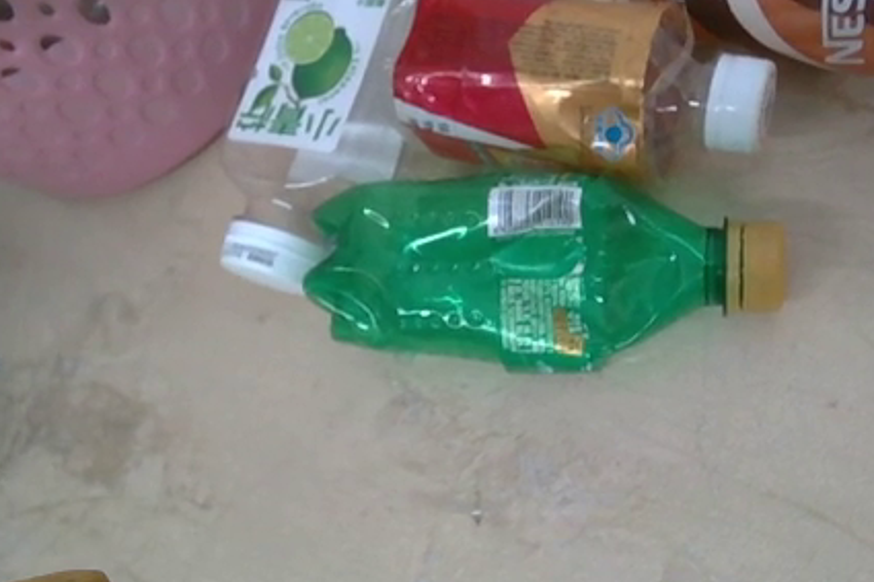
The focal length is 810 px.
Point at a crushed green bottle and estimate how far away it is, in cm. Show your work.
Position in the image: (527, 272)
Endpoints: (311, 273), (784, 273)
Size in the image = 784 - 311 = 473 px
Actual size ≈ 15.5 cm
Distance from the camera = focal length * actual size / size in the image = 810 * 15.5 / 473 = 26.5 cm
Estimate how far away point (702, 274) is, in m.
0.257
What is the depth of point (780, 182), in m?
0.284
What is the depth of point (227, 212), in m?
0.363
